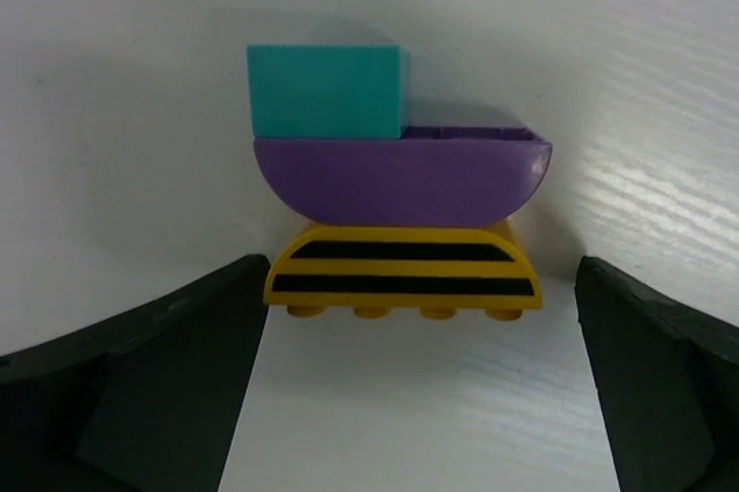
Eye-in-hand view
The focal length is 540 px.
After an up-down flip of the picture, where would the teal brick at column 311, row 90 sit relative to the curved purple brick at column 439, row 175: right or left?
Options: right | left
left
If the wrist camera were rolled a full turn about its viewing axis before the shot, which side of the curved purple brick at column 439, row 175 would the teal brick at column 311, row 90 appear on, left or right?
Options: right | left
left
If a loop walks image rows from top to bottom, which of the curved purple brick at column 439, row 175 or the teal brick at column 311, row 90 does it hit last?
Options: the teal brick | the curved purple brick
the curved purple brick
